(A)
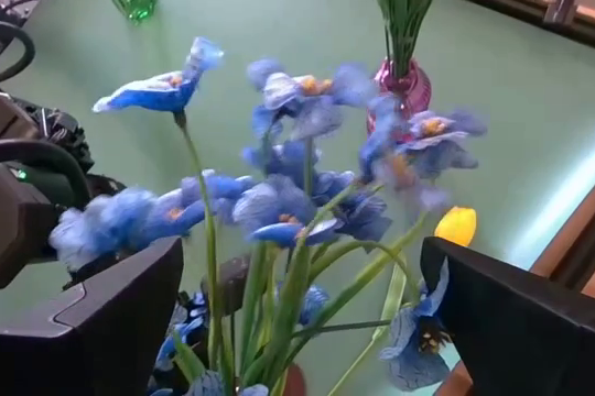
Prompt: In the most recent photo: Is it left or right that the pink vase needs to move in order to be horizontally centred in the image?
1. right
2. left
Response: 2

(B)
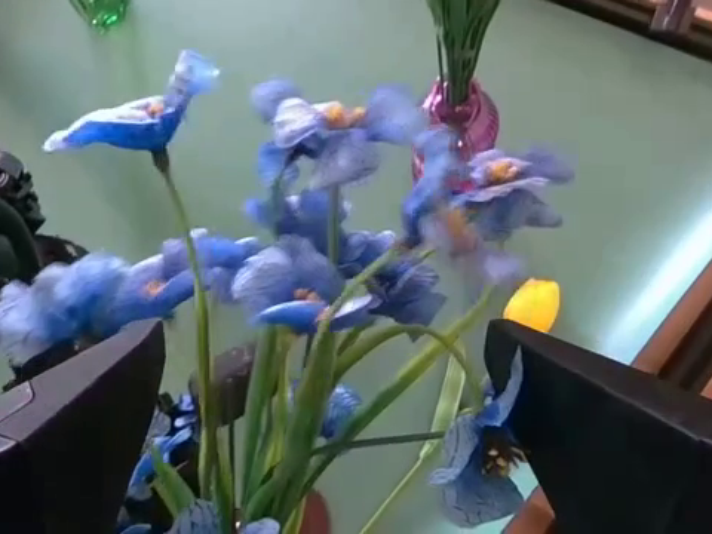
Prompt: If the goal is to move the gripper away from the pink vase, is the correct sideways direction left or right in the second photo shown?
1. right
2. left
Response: 2

